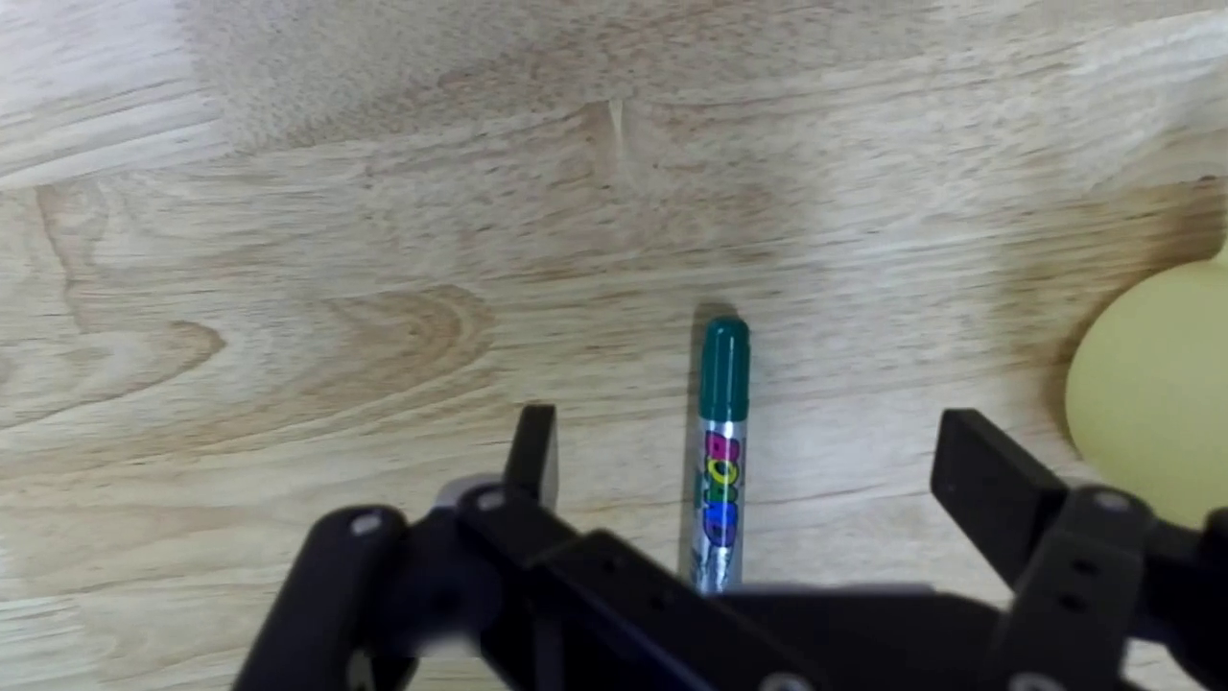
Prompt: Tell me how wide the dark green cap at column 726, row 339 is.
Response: Roughly 1.6 cm.

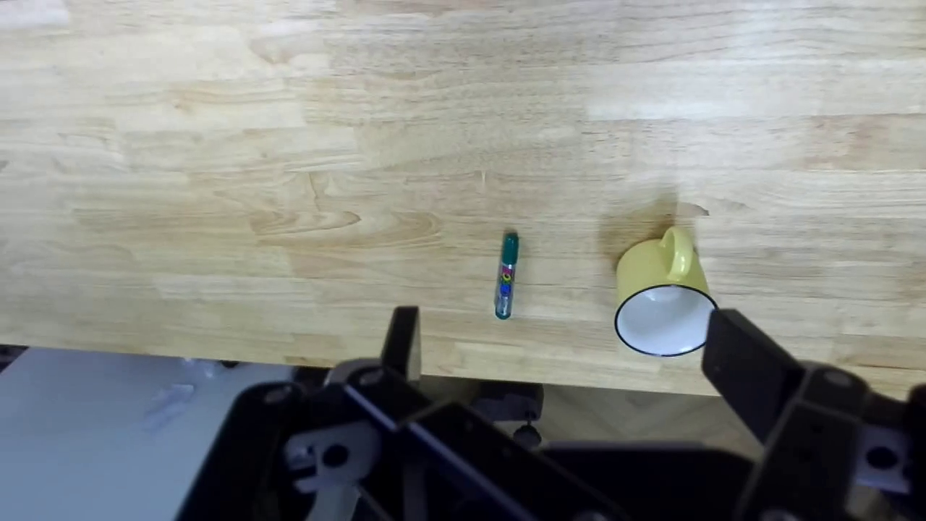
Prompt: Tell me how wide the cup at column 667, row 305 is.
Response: Roughly 8.9 cm.

